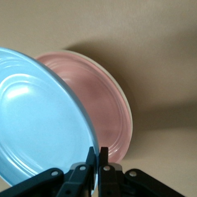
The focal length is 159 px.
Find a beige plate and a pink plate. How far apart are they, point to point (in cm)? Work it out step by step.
Beige plate: pixel (126, 107), depth ~ 21.1 cm
Pink plate: pixel (101, 107), depth ~ 21.9 cm
Gap across the image ~ 3.4 cm
Depth gap = 21.9 - 21.1 = 0.8 cm
Distance = sqrt(gap across the image**2 + depth gap**2) = sqrt(3.4**2 + 0.8**2) = 3.5 cm
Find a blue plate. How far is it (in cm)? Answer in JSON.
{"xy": [31, 119], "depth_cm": 17.5}
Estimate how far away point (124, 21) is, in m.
0.19
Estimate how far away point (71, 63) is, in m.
0.21
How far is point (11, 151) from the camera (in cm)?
20.3
